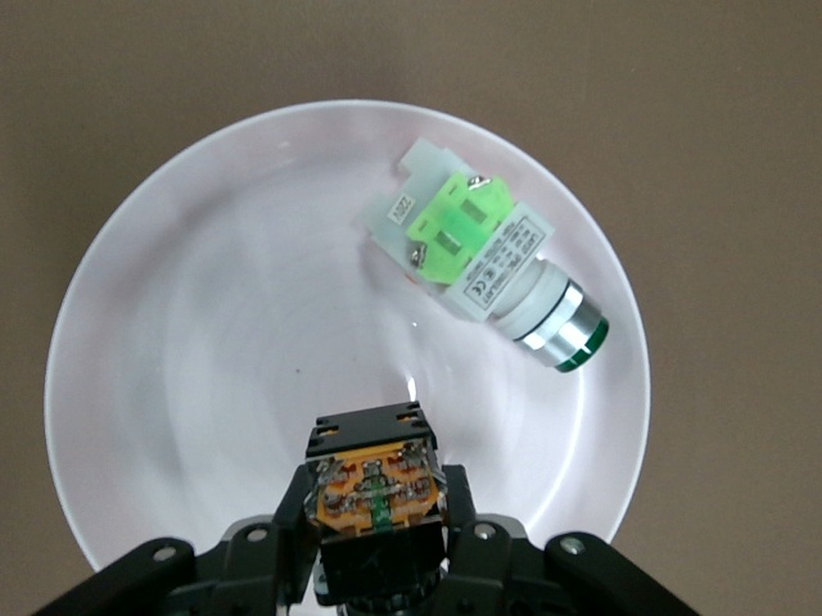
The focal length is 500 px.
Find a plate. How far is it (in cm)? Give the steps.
Pixel: (235, 311)
Edge pixels: (51, 344), (637, 312)
Apparent span = √((637 − 51)² + (344 − 312)²) = 587 px
Physical span ≈ 17.7 cm
Depth = focal length × physical span ÷ apparent span = 500 × 17.7 ÷ 587 = 15.1 cm
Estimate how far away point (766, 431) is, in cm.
18.8
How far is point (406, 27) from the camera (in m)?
0.17
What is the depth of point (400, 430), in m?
0.14
